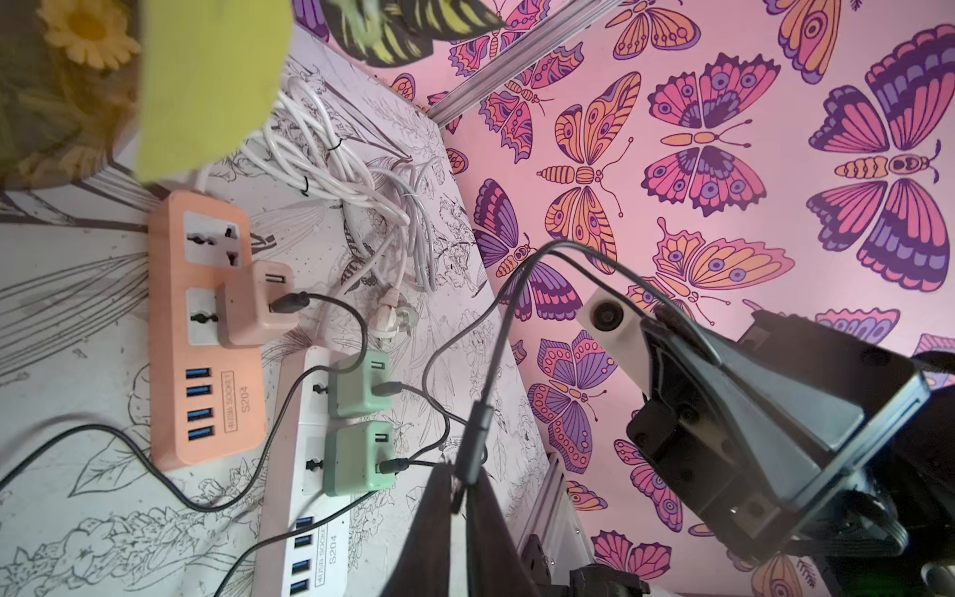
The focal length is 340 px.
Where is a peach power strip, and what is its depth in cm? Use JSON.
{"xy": [207, 394], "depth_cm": 19.6}
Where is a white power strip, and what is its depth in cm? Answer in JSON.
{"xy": [303, 564], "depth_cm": 21.3}
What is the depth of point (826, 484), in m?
0.130
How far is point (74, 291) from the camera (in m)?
0.184
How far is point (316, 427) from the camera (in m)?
0.244
